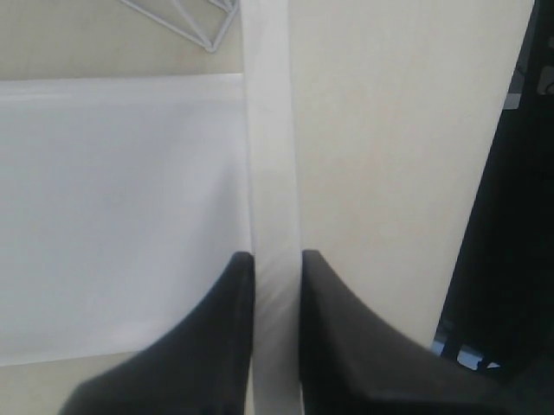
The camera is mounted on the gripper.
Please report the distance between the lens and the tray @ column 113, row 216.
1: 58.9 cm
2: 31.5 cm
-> 2
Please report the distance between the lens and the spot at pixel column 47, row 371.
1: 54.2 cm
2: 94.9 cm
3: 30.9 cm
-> 3
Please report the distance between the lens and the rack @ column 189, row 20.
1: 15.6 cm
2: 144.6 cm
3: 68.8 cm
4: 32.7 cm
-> 4
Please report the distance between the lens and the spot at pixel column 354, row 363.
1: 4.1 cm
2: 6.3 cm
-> 2
